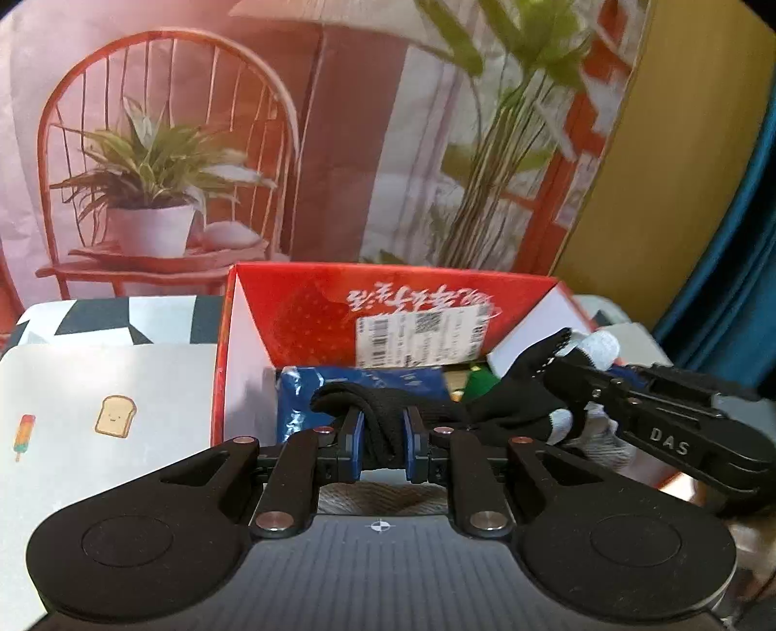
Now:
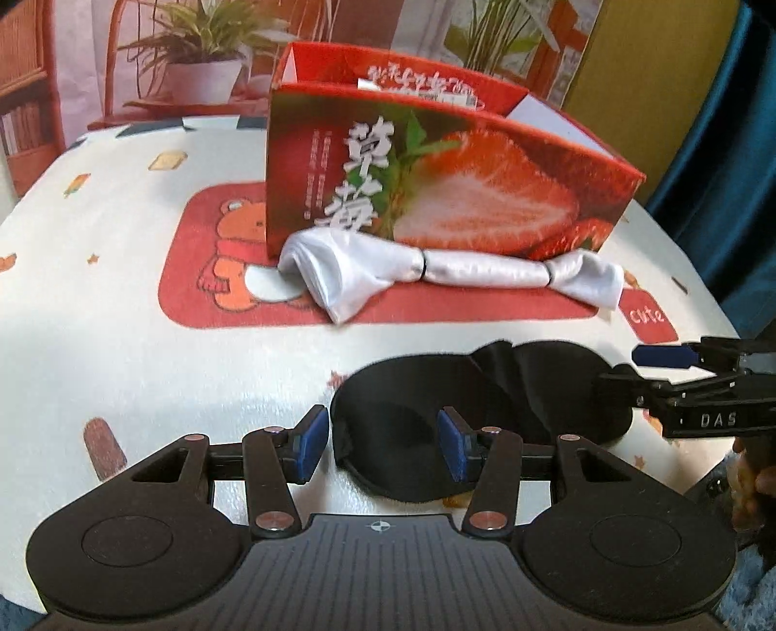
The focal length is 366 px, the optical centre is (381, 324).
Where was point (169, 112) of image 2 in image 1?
[119, 263]
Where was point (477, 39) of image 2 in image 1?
[482, 158]
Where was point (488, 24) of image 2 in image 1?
[495, 138]
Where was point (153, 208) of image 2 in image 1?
hidden
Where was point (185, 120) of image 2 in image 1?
[132, 306]
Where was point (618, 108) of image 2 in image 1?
[635, 223]
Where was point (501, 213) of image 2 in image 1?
hidden
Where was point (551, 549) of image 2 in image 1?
on the gripper
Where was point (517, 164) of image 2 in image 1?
hidden
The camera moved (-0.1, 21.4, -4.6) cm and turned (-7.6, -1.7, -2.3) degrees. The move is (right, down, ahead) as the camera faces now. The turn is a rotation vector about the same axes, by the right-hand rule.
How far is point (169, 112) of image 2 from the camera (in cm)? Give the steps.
Same point in image 1: (119, 263)
Lens distortion: too large to triangulate
Estimated depth ≈ 48.8 cm
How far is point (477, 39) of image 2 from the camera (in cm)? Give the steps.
Same point in image 1: (482, 158)
Lens distortion: too large to triangulate
Estimated depth ≈ 48.2 cm
